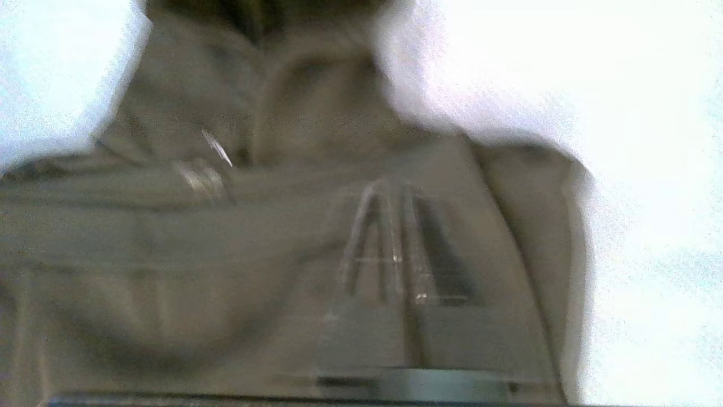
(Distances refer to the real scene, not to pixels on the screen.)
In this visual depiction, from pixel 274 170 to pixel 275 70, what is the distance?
0.089 meters

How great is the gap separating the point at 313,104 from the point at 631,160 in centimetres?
28.3

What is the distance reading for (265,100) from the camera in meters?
0.309

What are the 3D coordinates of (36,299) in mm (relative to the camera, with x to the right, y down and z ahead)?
(-262, 76, 288)

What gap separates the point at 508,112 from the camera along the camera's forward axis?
12.66 inches

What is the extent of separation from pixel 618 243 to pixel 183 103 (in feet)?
1.319

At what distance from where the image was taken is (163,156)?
1.024 ft

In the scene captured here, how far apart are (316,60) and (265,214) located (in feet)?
0.476

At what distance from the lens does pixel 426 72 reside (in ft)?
1.066

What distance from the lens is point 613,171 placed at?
317mm

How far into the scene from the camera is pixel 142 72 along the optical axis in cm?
33.7

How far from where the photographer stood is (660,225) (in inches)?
12.32

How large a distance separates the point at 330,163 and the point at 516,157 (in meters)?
0.160

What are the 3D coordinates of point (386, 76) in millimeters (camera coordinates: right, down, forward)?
(21, -116, 327)

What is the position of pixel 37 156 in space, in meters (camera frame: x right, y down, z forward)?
(-0.307, -0.045, 0.339)

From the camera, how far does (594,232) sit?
0.316 meters

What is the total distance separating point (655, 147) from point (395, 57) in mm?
243

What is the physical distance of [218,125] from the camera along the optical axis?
1.030ft
